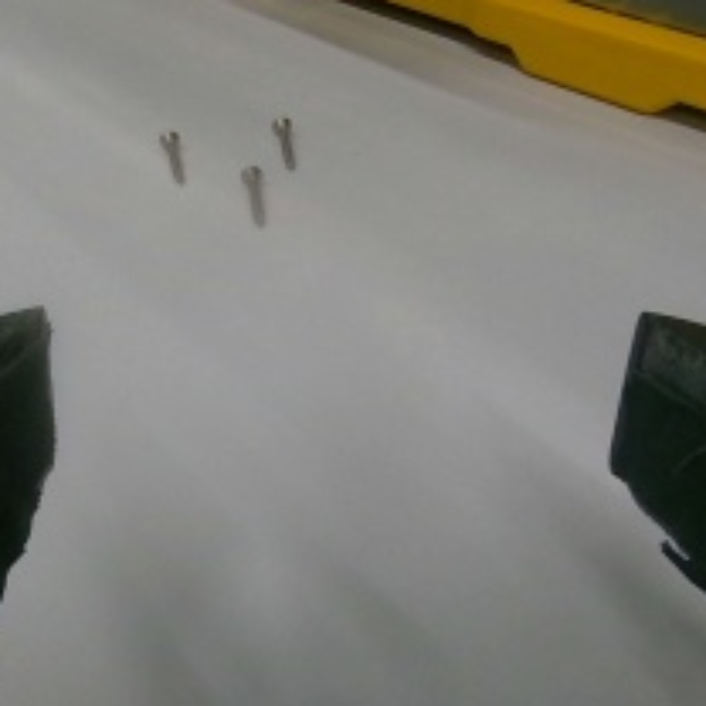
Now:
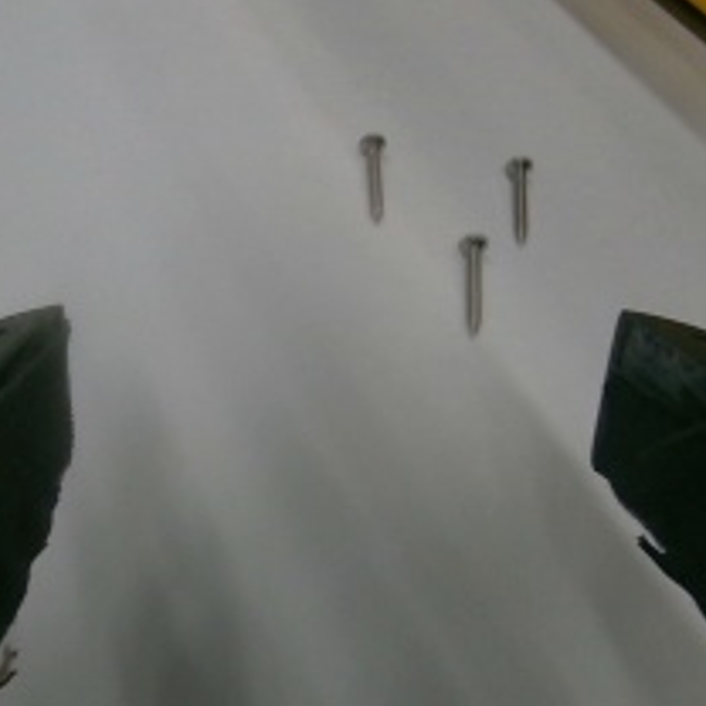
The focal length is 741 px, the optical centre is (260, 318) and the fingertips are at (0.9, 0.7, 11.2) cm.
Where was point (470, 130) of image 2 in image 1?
[242, 116]
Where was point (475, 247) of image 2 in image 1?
[254, 175]
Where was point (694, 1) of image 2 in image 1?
[397, 2]
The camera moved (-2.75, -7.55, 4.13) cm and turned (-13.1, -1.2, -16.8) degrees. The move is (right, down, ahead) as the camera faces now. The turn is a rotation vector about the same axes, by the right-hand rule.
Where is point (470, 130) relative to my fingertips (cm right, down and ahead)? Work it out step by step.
Match in image 1: (242, 116)
Lens distortion: small
Without the rotation = (242, 116) rotated by (13.1, 1.2, 16.8) degrees = (348, -73)
Shift in y = -73 - 130 = -203 px
Pixels from centre = -73 - 318 = -391 px
Depth = (focal length * move down - pixels from centre * move ahead) / shift = (741 * (-7.55) - (-391) * 4.13) / (-203) = (-5594.55 - (-1614.83)) / (-203) = -3979.72 / (-203) = 19.6 cm
Right of the camera = (x - centre x) * depth / focal length = (470 - 260) * 19.6 / 741 = 5.6 cm
Down from the camera = (y - centre y) * depth / focal length = (130 - 318) * 19.6 / 741 = -5.0 cm
From the fingertips = (right, down, depth) - fingertips = (5.6, -5.0, 19.6) - (0.9, 0.7, 11.2) = (4.7, -5.7, 8.4) cm
Between the fingers? no
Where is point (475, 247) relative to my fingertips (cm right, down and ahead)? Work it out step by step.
Match in image 1: (254, 175)
Lens distortion: small
Without the rotation = (254, 175) rotated by (13.1, 1.2, 16.8) degrees = (340, -3)
Shift in y = -3 - 247 = -250 px
Pixels from centre = -3 - 318 = -321 px
Depth = (focal length * move down - pixels from centre * move ahead) / shift = (741 * (-7.55) - (-321) * 4.13) / (-250) = (-5594.55 - (-1325.73)) / (-250) = -4268.82 / (-250) = 17.1 cm
Right of the camera = (x - centre x) * depth / focal length = (475 - 260) * 17.1 / 741 = 5.0 cm
Down from the camera = (y - centre y) * depth / focal length = (247 - 318) * 17.1 / 741 = -1.6 cm
From the fingertips = (right, down, depth) - fingertips = (5.0, -1.6, 17.1) - (0.9, 0.7, 11.2) = (4.1, -2.3, 5.9) cm
Between the fingers? no
